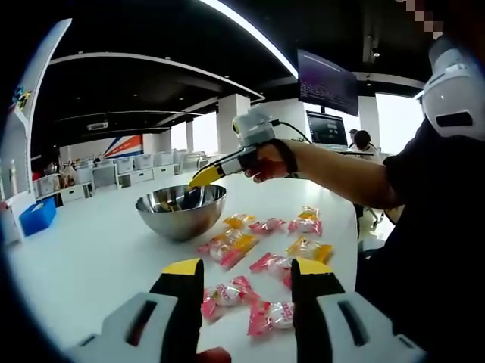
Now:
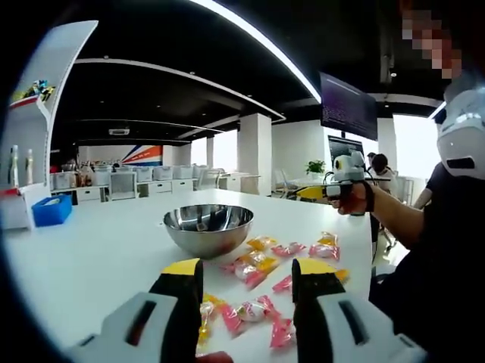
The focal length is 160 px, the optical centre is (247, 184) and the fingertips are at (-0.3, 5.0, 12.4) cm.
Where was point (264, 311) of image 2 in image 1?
[240, 293]
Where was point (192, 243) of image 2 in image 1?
[166, 225]
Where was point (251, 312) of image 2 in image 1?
[225, 295]
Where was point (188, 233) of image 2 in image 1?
[161, 214]
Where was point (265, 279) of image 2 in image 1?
[242, 258]
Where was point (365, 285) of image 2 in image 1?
[352, 262]
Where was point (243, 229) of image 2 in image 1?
[216, 205]
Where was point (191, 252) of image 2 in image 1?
[168, 237]
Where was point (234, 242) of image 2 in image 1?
[208, 220]
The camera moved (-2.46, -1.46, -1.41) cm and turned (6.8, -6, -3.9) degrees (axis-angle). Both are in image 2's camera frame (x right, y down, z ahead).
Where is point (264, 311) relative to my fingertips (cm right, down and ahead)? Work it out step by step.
Same point in image 1: (240, 293)
Lens distortion: too large to triangulate
Depth ≈ 15.6 cm
Right of the camera ≈ 2.2 cm
Down from the camera ≈ 16.2 cm
From the fingertips = (right, down, depth) − fingertips = (2.2, 16.2, 15.6) − (-0.3, 5.0, 12.4) = (2.5, 11.2, 3.2) cm
Between the fingers? no
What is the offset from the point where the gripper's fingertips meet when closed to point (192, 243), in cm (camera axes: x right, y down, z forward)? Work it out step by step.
Same point in image 1: (166, 225)
Lens distortion: too large to triangulate
Depth ≈ 25.4 cm
Right of the camera ≈ -9.7 cm
Down from the camera ≈ 10.4 cm
From the fingertips = (right, down, depth) − fingertips = (-9.7, 10.4, 25.4) − (-0.3, 5.0, 12.4) = (-9.4, 5.4, 13.0) cm
Between the fingers? no
